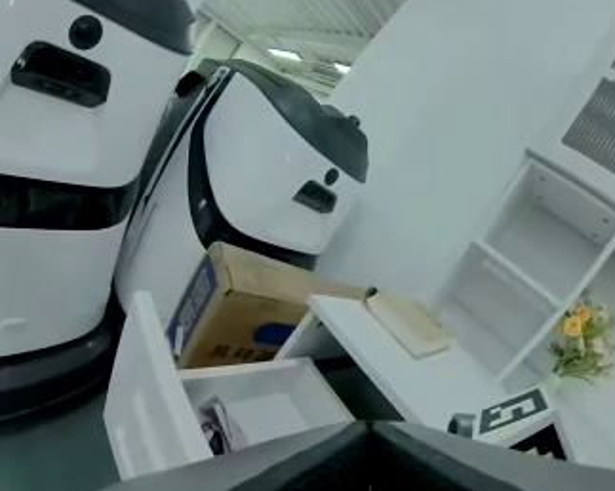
Which lies at a shorter distance from the camera: the spot at pixel 383,337 or the drawer at 147,392? -> The drawer at 147,392.
Which lies at a shorter distance from the camera: the spot at pixel 172,195 or the spot at pixel 427,139? -> The spot at pixel 172,195.
Which lies at a shorter distance from the camera: the spot at pixel 141,295 or the spot at pixel 168,183? -> The spot at pixel 141,295.
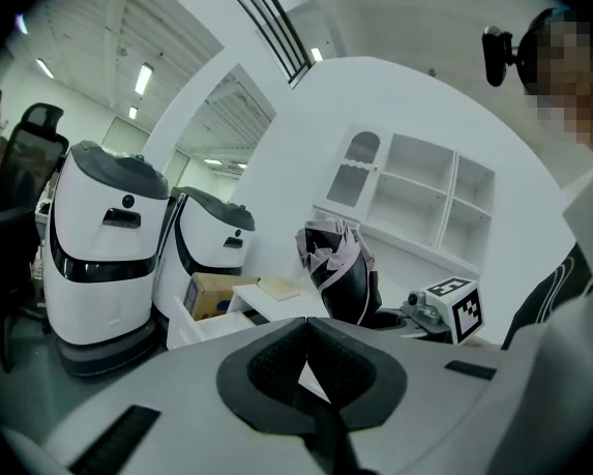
Which lies at a shorter distance from the camera: the umbrella at 341,269 or the spot at pixel 367,187? -> The umbrella at 341,269.
Which lies at a shorter distance from the camera: the spot at pixel 165,207 or the spot at pixel 207,332? -> The spot at pixel 207,332.
Which lies at a shorter distance from the camera: the spot at pixel 195,201 or the spot at pixel 237,290? -> The spot at pixel 237,290.
